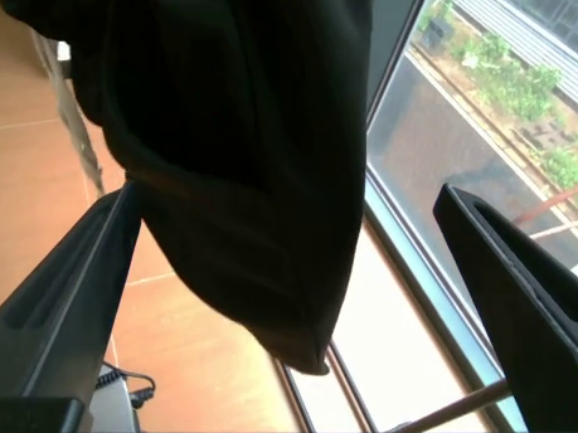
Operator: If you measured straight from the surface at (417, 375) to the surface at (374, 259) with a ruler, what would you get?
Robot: Roughly 382 mm.
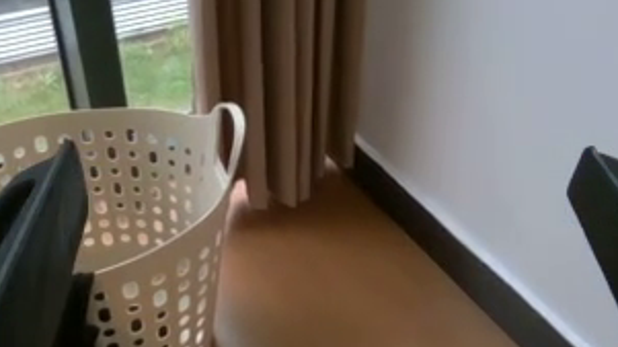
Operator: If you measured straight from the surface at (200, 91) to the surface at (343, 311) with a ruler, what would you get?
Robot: Roughly 444 mm.
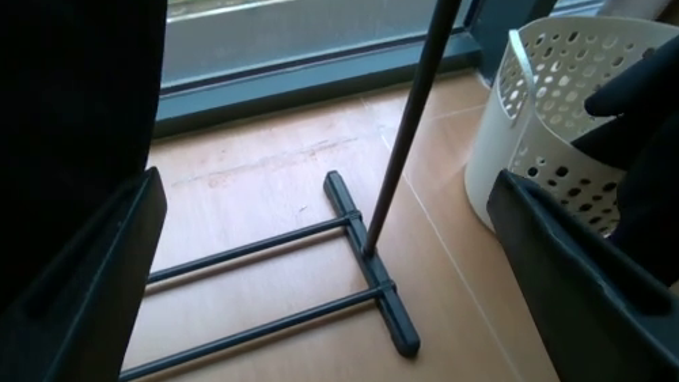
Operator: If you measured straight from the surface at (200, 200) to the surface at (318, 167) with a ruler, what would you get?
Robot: Roughly 267 mm.
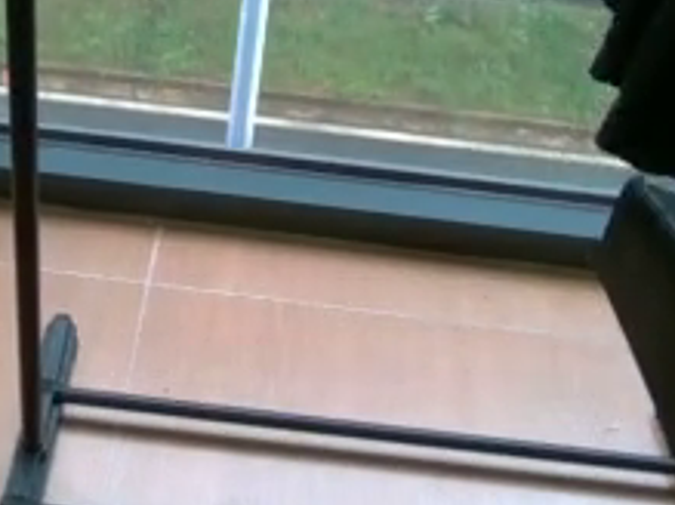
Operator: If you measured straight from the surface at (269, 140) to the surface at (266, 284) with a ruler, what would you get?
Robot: Roughly 246 mm.
